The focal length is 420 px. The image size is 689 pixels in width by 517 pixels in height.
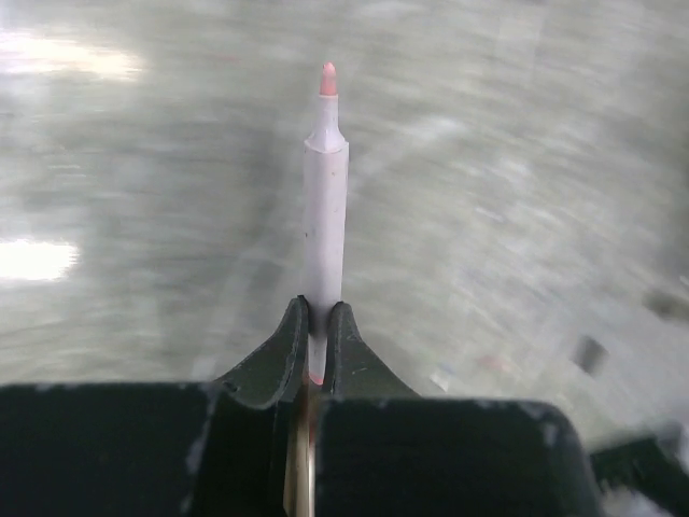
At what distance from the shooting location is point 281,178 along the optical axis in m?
0.231

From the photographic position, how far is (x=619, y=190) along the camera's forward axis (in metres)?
0.366

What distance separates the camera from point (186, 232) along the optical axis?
217mm

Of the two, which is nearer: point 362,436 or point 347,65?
point 362,436

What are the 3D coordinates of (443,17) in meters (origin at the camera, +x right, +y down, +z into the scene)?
(0.059, -0.143, 0.245)

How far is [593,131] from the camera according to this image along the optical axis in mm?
330

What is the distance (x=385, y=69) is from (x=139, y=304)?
18.6 centimetres

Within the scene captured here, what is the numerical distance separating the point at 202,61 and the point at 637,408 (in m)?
0.593

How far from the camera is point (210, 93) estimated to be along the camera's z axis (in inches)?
7.99

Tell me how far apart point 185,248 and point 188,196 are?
0.089 ft

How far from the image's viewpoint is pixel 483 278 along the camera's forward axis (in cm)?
32.2

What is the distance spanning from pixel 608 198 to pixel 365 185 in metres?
0.243

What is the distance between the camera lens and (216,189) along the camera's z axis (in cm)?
21.7

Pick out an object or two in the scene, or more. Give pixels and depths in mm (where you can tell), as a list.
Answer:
- white pen (325, 205)
- small dark block (587, 352): 419 mm

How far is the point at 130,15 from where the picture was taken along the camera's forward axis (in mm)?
180

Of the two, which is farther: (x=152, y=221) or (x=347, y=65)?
(x=347, y=65)

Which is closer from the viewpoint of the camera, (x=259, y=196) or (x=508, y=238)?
(x=259, y=196)

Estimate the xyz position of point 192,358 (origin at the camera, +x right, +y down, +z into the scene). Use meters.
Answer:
(-0.085, 0.055, 0.238)
